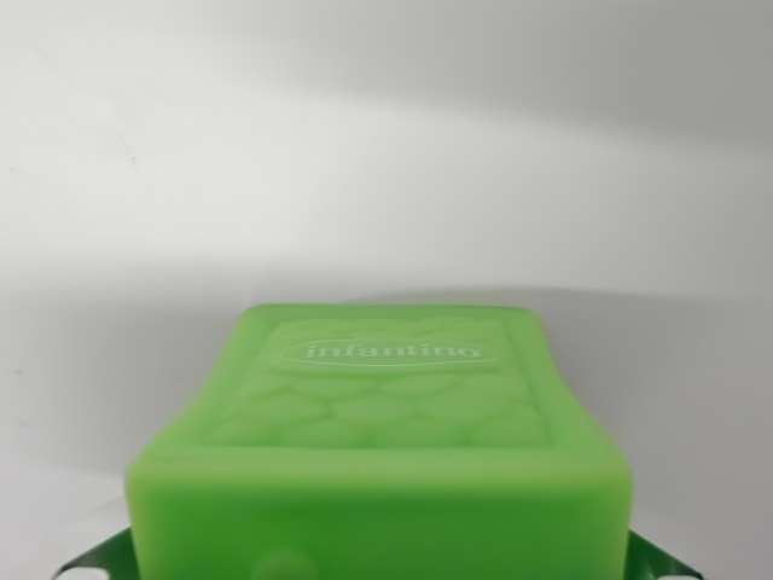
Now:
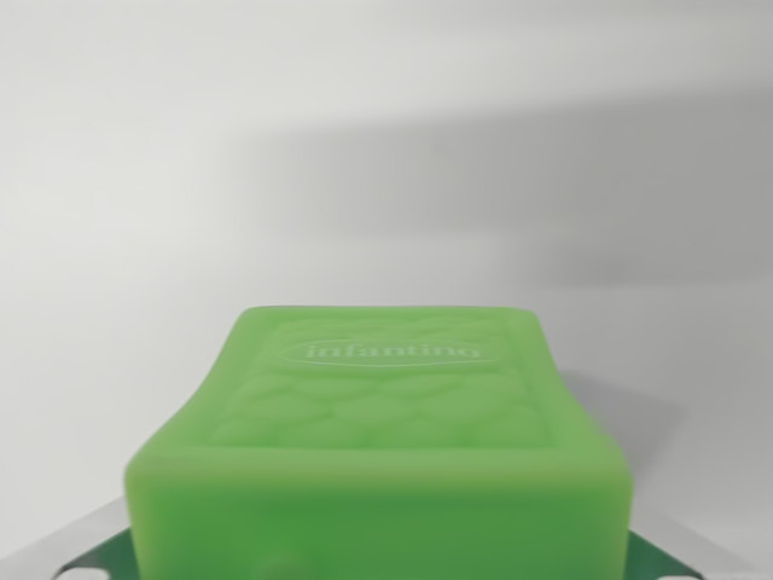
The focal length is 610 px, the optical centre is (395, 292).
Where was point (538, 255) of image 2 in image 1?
out of view
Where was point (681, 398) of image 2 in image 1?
out of view
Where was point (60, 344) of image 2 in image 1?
out of view
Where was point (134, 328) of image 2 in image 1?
out of view
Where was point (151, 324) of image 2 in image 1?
out of view
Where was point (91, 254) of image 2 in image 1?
out of view
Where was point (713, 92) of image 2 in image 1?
out of view
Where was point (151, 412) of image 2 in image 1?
out of view
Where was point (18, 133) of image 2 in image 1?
out of view
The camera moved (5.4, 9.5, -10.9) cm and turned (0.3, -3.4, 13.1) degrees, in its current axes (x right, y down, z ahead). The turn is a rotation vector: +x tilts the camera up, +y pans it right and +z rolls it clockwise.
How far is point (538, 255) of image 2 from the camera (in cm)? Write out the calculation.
Match in image 1: out of view, so can't triangulate
Estimated depth ≈ 24.4 cm
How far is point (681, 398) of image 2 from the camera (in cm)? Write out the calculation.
Match in image 1: out of view, so can't triangulate
Estimated depth ≈ 26.1 cm
